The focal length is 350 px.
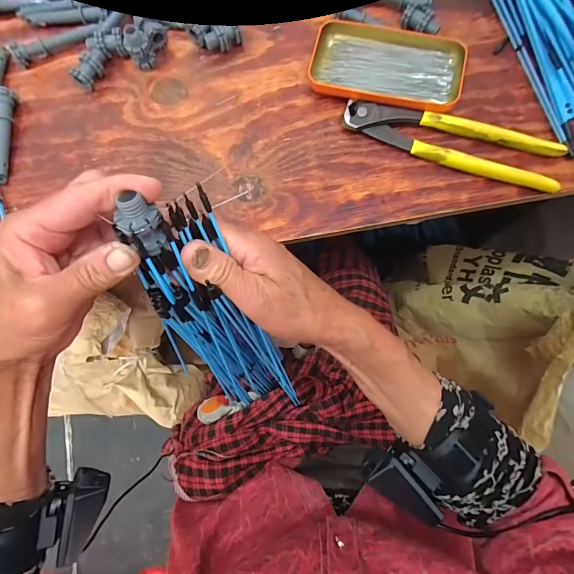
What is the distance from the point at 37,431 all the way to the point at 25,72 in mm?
380

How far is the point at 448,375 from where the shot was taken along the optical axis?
33.84 inches

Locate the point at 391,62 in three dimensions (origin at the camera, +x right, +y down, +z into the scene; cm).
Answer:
(10.5, -22.7, 35.4)

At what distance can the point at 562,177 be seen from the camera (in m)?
0.336

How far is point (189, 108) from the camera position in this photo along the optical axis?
1.190ft

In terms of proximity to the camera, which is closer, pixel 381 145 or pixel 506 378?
pixel 381 145

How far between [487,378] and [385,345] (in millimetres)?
615

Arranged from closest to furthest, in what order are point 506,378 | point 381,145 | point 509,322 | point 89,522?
point 89,522
point 381,145
point 509,322
point 506,378

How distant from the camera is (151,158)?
0.353 m

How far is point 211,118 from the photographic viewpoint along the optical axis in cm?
35.9

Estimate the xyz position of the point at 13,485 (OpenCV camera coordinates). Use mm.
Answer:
(-190, 138, 244)

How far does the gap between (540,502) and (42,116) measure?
1.856 feet

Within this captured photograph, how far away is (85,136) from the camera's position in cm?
36.5

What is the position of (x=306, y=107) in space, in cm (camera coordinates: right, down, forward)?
(2.0, -18.3, 35.8)

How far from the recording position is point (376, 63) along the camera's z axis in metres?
0.357

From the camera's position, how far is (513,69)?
1.171 feet

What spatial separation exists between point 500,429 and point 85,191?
32.4 cm

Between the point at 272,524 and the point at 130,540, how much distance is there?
90.1 cm

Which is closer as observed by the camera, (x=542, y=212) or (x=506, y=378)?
(x=506, y=378)

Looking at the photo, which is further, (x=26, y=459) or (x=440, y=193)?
(x=440, y=193)

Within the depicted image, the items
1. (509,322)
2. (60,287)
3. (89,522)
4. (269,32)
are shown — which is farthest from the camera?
(509,322)

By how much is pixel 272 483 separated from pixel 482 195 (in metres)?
0.366

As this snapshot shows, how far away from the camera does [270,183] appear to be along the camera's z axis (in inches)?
13.45
